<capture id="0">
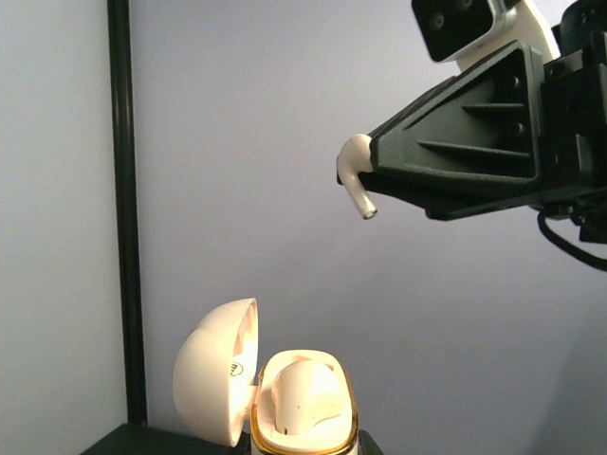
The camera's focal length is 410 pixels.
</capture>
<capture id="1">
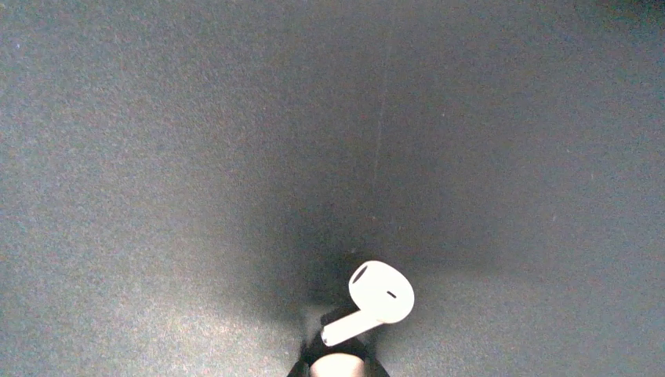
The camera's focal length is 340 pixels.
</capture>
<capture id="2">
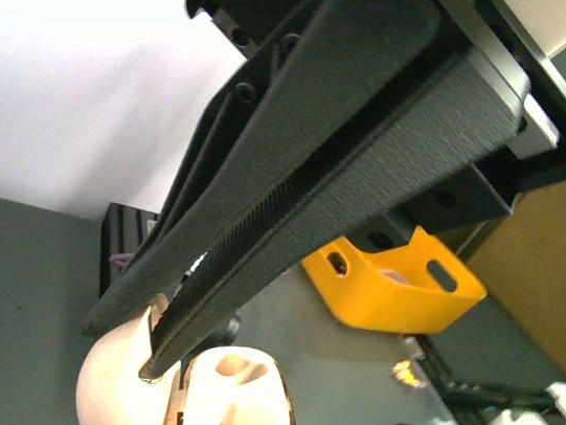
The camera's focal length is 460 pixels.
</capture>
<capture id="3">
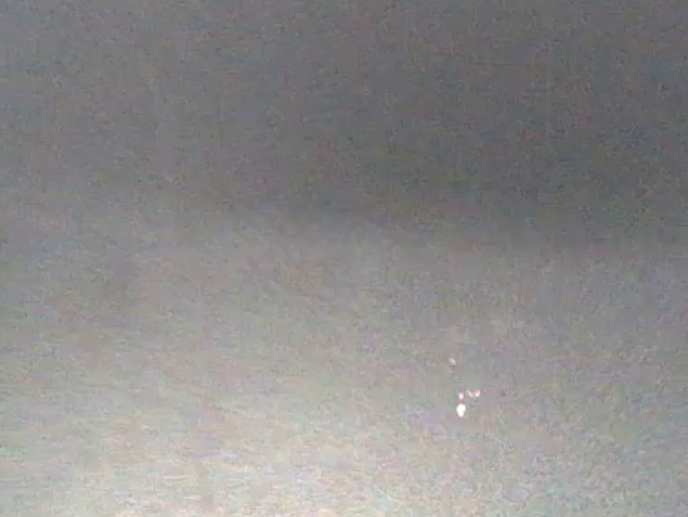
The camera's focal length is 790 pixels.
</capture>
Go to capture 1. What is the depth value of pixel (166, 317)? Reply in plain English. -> 10.4 cm.
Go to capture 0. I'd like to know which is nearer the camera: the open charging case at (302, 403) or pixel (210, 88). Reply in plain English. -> The open charging case at (302, 403), by the look of it.
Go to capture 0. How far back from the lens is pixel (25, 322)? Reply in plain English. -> I'd estimate 64.4 cm.
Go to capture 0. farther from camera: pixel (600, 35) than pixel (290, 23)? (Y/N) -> N
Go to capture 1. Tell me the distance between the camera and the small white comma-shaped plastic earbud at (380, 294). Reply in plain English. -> Looks like 9.4 cm.
